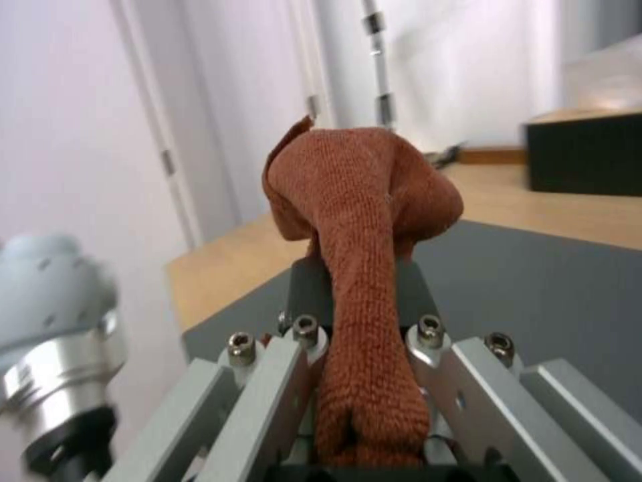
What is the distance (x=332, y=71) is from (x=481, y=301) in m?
0.856

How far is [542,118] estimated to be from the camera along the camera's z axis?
1.575 feet

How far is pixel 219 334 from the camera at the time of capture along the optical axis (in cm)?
42.2

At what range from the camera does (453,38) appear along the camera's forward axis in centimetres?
69.8

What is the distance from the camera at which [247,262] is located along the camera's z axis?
0.597 meters

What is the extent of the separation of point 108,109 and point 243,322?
687mm

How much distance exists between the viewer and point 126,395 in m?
0.824

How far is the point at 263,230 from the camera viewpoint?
2.386ft

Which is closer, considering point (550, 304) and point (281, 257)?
point (550, 304)

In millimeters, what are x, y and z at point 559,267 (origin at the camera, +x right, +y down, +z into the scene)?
(245, 18, 334)

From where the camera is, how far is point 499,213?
0.467 meters

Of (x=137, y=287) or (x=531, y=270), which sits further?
(x=137, y=287)

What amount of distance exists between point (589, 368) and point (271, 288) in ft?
1.210

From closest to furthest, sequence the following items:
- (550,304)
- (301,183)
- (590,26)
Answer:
(301,183)
(550,304)
(590,26)

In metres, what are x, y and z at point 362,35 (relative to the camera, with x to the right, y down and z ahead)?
(0.116, -0.446, 0.926)

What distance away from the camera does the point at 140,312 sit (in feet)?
2.667

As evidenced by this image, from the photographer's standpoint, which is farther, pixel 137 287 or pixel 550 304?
pixel 137 287

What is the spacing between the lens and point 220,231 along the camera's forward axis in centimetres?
93.3

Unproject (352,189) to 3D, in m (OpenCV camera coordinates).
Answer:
(0.010, -0.014, 0.114)

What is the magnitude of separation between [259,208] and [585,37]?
2.532 ft

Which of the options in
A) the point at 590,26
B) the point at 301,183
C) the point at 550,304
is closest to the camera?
the point at 301,183

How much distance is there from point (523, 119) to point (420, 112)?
275 mm

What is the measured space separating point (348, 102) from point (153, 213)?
639 mm
